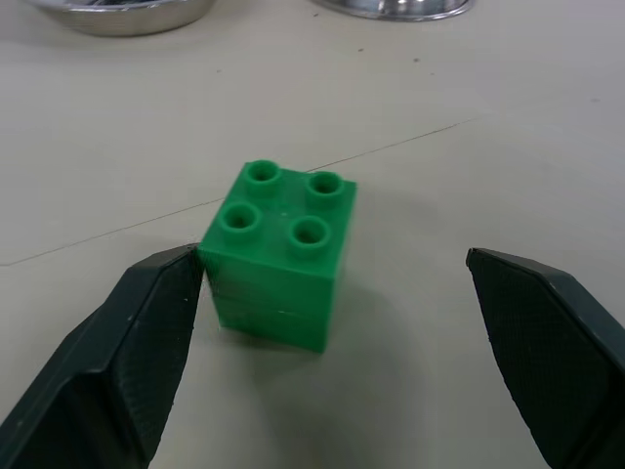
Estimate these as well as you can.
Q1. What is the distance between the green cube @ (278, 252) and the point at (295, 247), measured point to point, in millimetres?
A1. 6 millimetres

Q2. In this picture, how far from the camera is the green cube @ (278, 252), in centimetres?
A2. 9.3 centimetres

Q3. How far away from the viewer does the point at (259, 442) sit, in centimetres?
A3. 9.5 centimetres

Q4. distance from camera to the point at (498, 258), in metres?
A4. 0.088 metres

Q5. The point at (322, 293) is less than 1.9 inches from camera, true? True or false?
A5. False

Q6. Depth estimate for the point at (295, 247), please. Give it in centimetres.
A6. 8.8 centimetres

